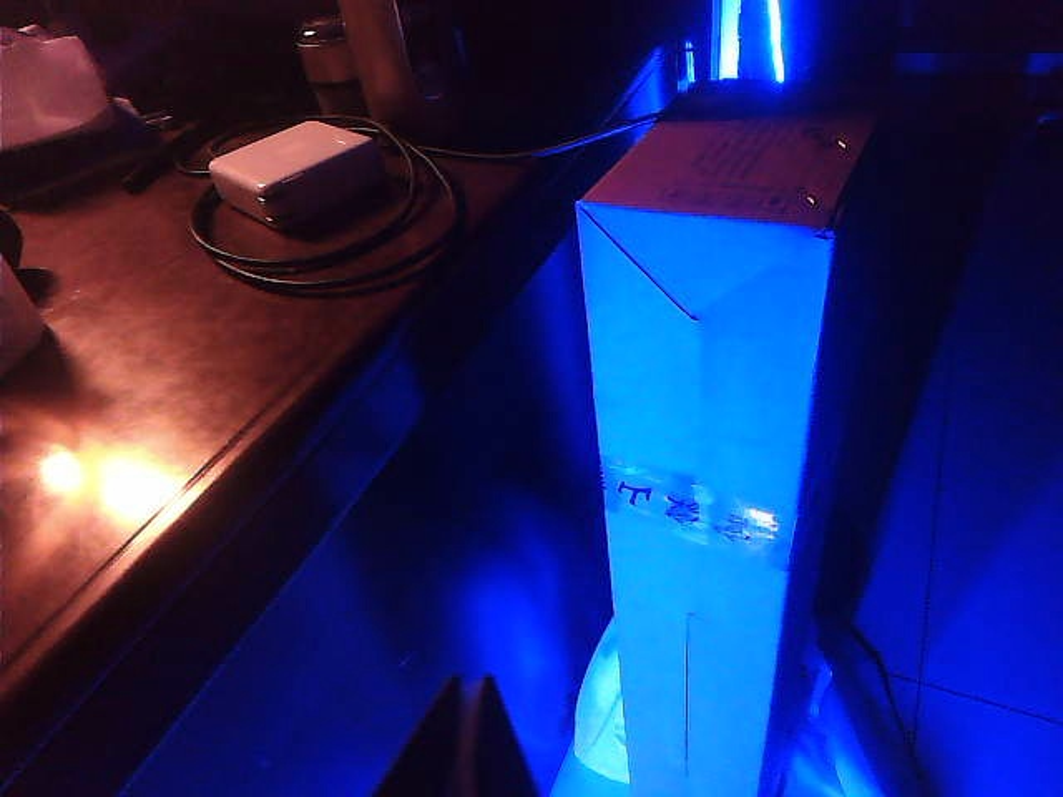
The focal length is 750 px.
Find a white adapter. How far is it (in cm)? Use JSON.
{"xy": [296, 173], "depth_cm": 42.7}
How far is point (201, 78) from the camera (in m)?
0.69
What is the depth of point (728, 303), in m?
0.34
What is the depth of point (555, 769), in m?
0.90
